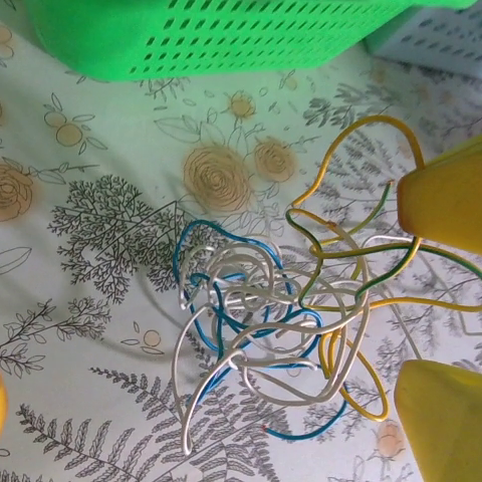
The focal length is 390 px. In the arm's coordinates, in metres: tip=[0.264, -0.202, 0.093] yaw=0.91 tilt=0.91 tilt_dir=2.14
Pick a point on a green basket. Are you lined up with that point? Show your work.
Green basket: at (109, 39)
Going straight down, the gripper lands at: (126, 392)
Offset right in the image ~ -0.025 m
Offset up in the image ~ 0.135 m
Image right, in the arm's axes = (cos(yaw), sin(yaw)) = (cos(0.91), sin(0.91)) = (0.614, 0.790)
Image up, in the arm's axes = (-sin(yaw), cos(yaw)) = (-0.790, 0.614)
Move = offset right * image right + offset up * image up = -0.025 * (0.614, 0.790) + 0.135 * (-0.790, 0.614) = (-0.122, 0.063) m
Goal = tip + move = (0.264, -0.202) + (-0.122, 0.063) = (0.142, -0.139) m
Distance to move = sqrt((-0.122)**2 + 0.063**2) = 0.137 m
Lined up (within 0.02 m)? 0.137 >= 0.02, so no
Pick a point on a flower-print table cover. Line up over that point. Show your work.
Flower-print table cover: at (35, 188)
Going straight down, the gripper lands at: (126, 392)
Offset right in the image ~ -0.046 m
Offset up in the image ~ 0.083 m
Image right, in the arm's axes = (cos(yaw), sin(yaw)) = (cos(0.91), sin(0.91)) = (0.614, 0.790)
Image up, in the arm's axes = (-sin(yaw), cos(yaw)) = (-0.790, 0.614)
Move = offset right * image right + offset up * image up = -0.046 * (0.614, 0.790) + 0.083 * (-0.790, 0.614) = (-0.094, 0.015) m
Goal = tip + move = (0.264, -0.202) + (-0.094, 0.015) = (0.170, -0.187) m
Distance to move = sqrt((-0.094)**2 + 0.015**2) = 0.095 m
Lined up to begin with (within 0.02 m)? 0.095 >= 0.02, so no
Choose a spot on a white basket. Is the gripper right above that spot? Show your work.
White basket: at (466, 40)
Going straight down, the gripper lands at: (126, 392)
Offset right in the image ~ 0.235 m
Offset up in the image ~ 0.245 m
Image right, in the arm's axes = (cos(yaw), sin(yaw)) = (cos(0.91), sin(0.91)) = (0.614, 0.790)
Image up, in the arm's axes = (-sin(yaw), cos(yaw)) = (-0.790, 0.614)
Move = offset right * image right + offset up * image up = 0.235 * (0.614, 0.790) + 0.245 * (-0.790, 0.614) = (-0.049, 0.336) m
Goal = tip + move = (0.264, -0.202) + (-0.049, 0.336) = (0.215, 0.134) m
Distance to move = sqrt((-0.049)**2 + 0.336**2) = 0.340 m
Lined up (within 0.02 m)? 0.340 >= 0.02, so no
